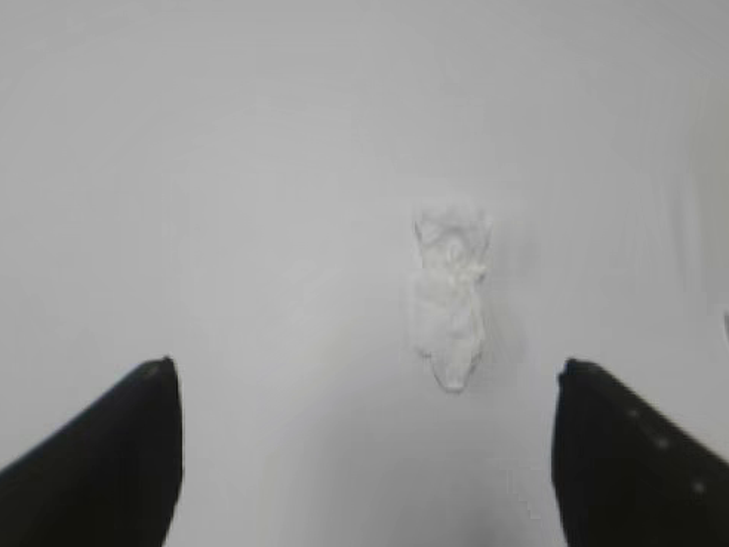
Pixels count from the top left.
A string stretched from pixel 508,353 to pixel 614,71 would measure 19 cm.
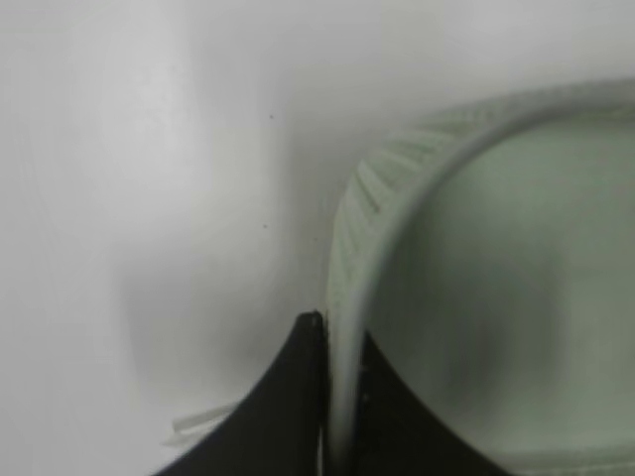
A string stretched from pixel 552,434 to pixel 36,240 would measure 19 cm.
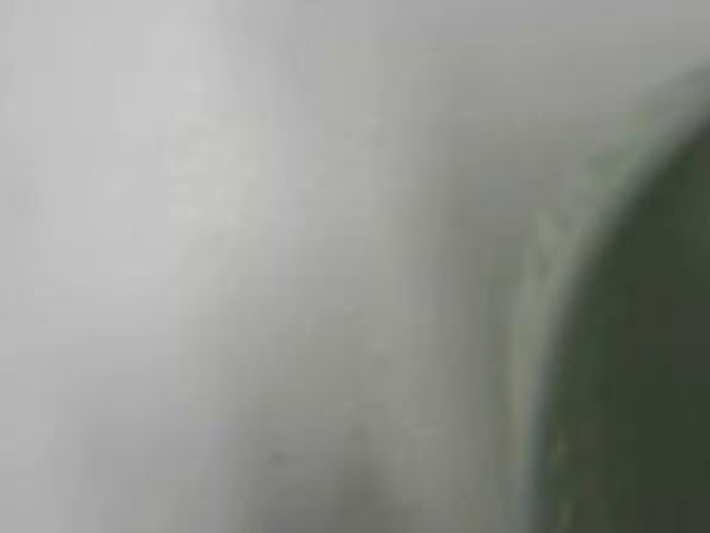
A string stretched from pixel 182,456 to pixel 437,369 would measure 4 cm.
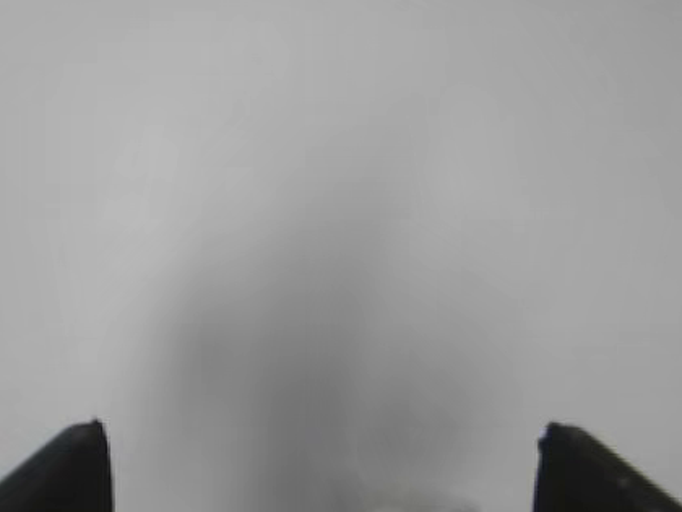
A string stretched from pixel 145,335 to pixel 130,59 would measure 11 cm.
